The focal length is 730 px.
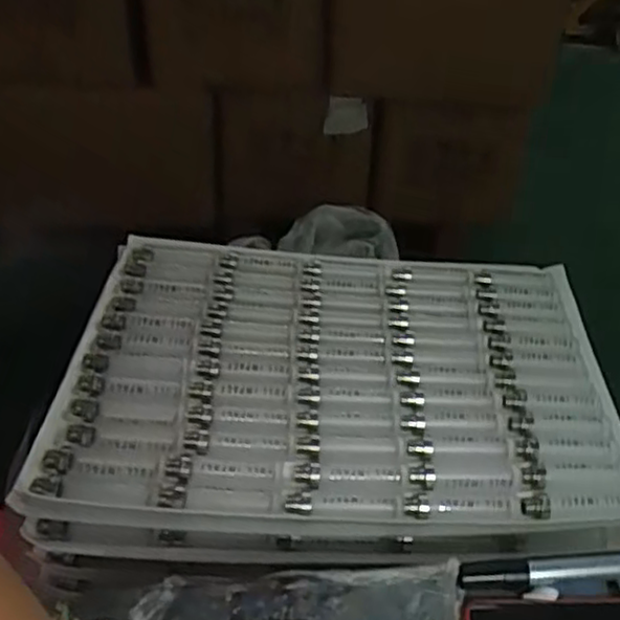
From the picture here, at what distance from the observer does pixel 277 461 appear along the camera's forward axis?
554 mm

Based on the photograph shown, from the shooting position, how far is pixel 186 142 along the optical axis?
1612 mm

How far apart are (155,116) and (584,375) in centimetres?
118.1

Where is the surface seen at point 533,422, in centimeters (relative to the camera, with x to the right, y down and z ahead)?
(18.5, 9.3, 58.8)

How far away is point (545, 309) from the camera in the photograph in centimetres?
71.9

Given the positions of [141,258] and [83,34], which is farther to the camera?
[83,34]

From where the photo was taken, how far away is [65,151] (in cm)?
165.7

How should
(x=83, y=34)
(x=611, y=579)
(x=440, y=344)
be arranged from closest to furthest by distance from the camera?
(x=611, y=579), (x=440, y=344), (x=83, y=34)

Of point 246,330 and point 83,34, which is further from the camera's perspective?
point 83,34

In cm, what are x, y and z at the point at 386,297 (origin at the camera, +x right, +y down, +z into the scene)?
(7.8, -1.2, 73.4)

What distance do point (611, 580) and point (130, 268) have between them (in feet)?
1.727

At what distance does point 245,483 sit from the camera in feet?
1.760

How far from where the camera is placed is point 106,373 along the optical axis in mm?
621

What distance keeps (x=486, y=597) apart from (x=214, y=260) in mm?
466

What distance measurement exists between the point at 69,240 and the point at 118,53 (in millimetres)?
470

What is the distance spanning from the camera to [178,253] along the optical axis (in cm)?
77.2

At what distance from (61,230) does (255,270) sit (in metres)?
1.165

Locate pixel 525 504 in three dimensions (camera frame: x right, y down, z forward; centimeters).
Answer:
(16.0, 14.5, 52.6)

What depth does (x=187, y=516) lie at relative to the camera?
522 millimetres

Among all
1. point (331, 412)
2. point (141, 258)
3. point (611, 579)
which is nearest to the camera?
point (611, 579)

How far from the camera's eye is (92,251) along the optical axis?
178.0 cm

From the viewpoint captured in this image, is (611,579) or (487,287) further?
(487,287)

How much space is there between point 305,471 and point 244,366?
0.124 m
